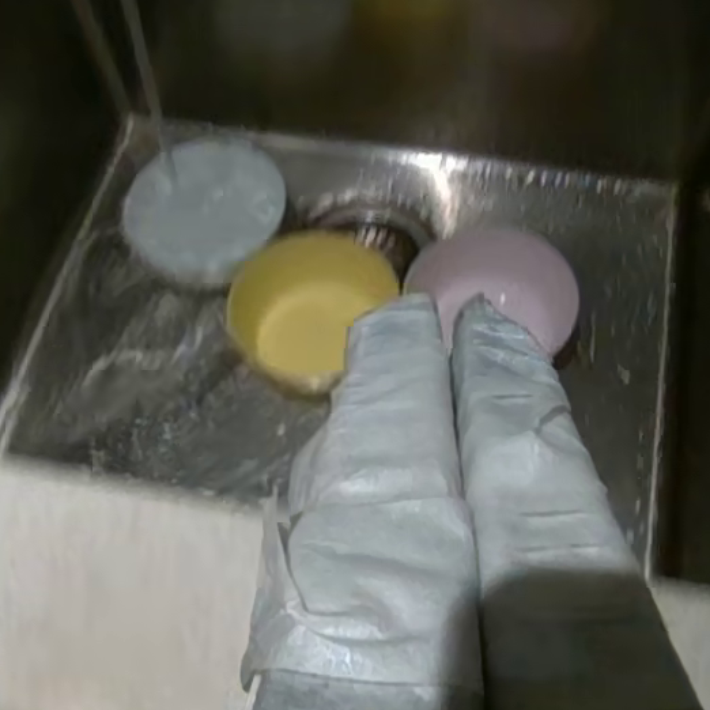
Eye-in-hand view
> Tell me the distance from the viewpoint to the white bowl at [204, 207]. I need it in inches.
24.1 in
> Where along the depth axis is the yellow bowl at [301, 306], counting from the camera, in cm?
59.3 cm
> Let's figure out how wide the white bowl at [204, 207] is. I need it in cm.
11.6 cm
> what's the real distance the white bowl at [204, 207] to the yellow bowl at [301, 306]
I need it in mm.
100 mm
